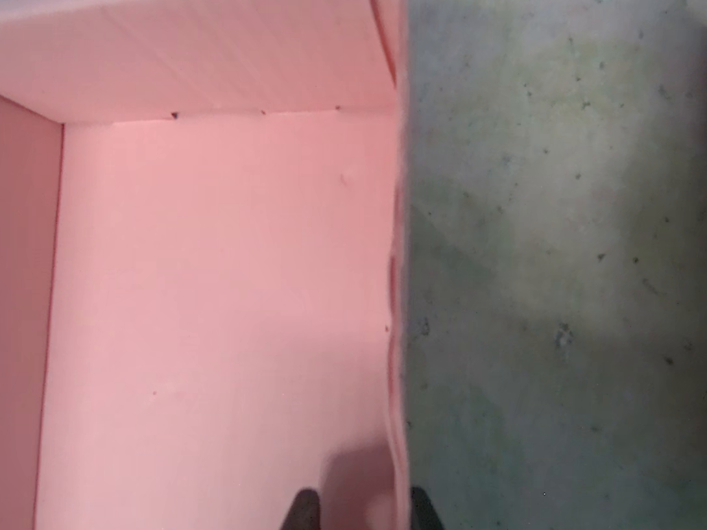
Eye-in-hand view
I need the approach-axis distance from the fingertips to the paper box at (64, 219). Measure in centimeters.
5.4 centimeters
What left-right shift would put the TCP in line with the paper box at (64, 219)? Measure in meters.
left 0.080 meters
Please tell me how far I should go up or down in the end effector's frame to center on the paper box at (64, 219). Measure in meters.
up 0.042 meters
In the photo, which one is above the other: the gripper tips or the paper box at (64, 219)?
the paper box at (64, 219)
